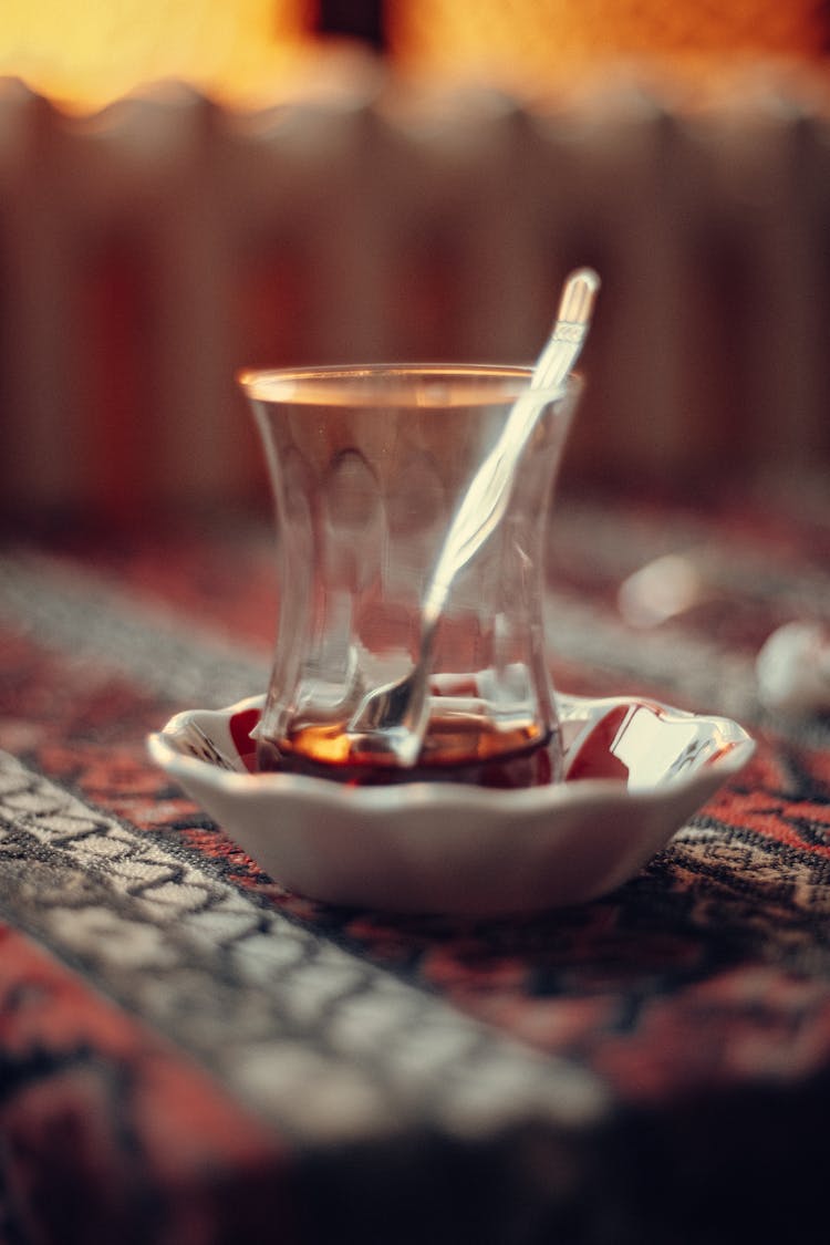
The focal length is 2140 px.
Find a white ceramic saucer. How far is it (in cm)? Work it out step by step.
Location: (457, 819)
Opposite edges: (218, 819), (750, 755)
Span in the image = √((750 − 218)² + (819 − 755)²) = 536 px
Real span ≈ 9.4 cm
Depth = focal length × real span / span in the image = 2140 × 9.4 / 536 = 37.5 cm
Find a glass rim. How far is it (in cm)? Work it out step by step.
Location: (390, 371)
Opposite edges: (236, 379), (581, 379)
Span in the image = 581 − 236 = 345 px
Real span ≈ 6.6 cm
Depth = focal length × real span / span in the image = 2140 × 6.6 / 345 = 40.9 cm
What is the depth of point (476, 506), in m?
0.40
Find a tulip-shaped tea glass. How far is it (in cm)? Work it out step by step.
Location: (386, 558)
Opposite edges: (386, 367), (427, 778)
Span in the image = √((427 − 386)² + (778 − 367)²) = 413 px
Real span ≈ 7.7 cm
Depth = focal length × real span / span in the image = 2140 × 7.7 / 413 = 39.9 cm
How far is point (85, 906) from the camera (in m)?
0.40
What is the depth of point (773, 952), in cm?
37.3
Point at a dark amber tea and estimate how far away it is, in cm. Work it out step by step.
Location: (434, 764)
Opposite edges: (258, 756), (551, 756)
Span in the image = 551 − 258 = 293 px
Real span ≈ 5.3 cm
Depth = focal length × real span / span in the image = 2140 × 5.3 / 293 = 38.7 cm
